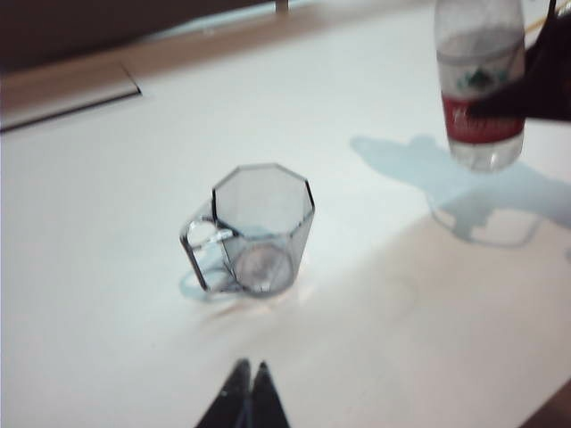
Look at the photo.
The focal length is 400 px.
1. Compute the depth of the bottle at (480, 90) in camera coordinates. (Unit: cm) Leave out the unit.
33.1
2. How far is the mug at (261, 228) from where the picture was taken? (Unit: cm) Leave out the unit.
39.1
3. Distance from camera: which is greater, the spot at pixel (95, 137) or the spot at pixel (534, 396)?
spot at pixel (95, 137)
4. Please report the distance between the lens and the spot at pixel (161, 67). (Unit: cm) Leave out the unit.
61.1
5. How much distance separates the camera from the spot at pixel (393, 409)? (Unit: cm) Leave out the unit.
31.5
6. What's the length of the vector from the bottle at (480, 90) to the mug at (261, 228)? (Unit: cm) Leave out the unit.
22.4
